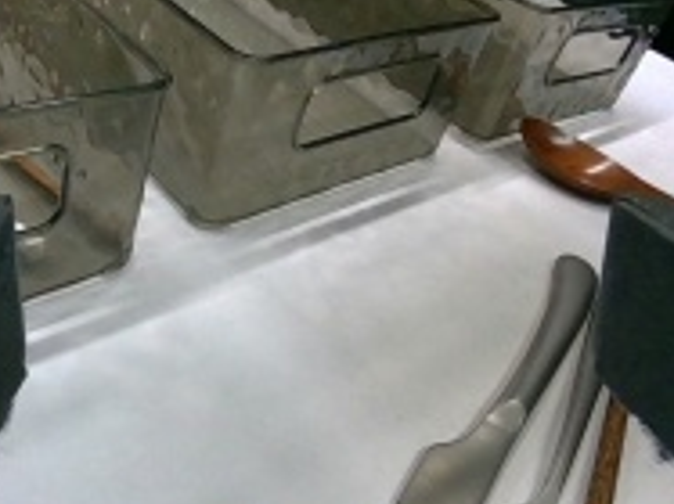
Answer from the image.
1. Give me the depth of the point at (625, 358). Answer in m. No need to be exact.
0.11 m
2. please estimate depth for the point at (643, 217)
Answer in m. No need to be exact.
0.10 m
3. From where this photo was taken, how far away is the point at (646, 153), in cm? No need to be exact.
47 cm
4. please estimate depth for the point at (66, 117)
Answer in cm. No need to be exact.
20 cm
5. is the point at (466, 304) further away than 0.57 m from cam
nope
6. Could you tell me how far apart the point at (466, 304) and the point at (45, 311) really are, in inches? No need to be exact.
6 in
